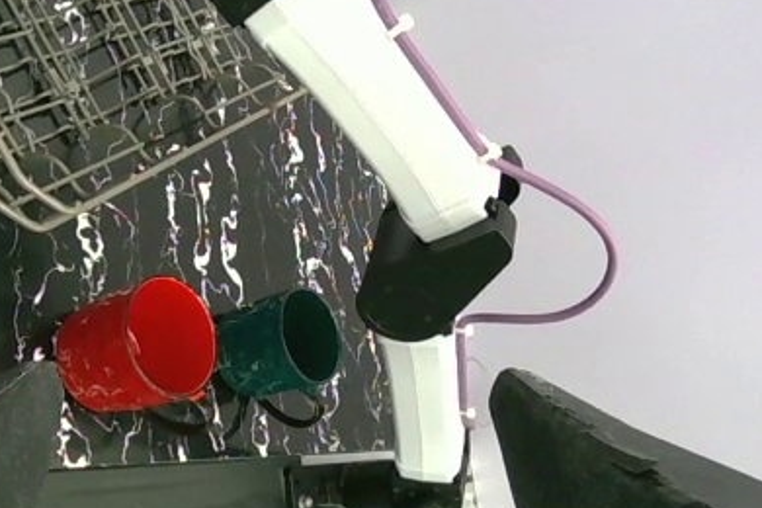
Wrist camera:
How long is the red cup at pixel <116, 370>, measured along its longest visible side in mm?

113 mm.

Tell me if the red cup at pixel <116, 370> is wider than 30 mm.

Yes.

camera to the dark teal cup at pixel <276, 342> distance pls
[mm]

644 mm.

